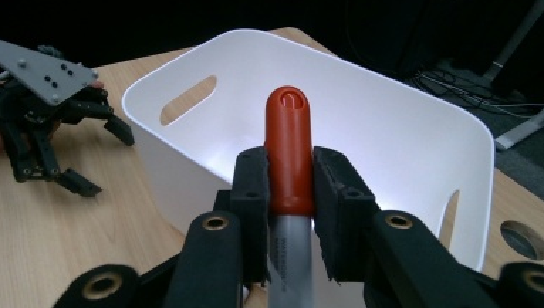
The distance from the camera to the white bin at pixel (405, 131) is 30 cm.
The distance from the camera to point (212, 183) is 19 cm.
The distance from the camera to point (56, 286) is 26 cm.
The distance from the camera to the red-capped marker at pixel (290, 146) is 10 cm.
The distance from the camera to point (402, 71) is 171 cm.
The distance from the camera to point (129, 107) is 23 cm.
